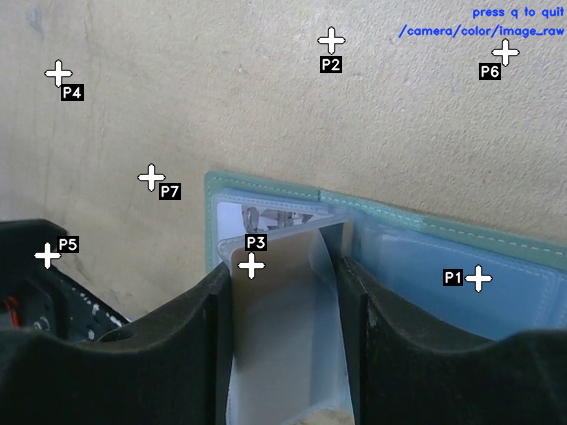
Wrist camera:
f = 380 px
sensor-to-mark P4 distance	22.4 cm
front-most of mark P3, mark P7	mark P3
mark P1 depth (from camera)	12.9 cm
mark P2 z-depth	13.4 cm
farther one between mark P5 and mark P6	mark P5
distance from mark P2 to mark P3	8.3 cm
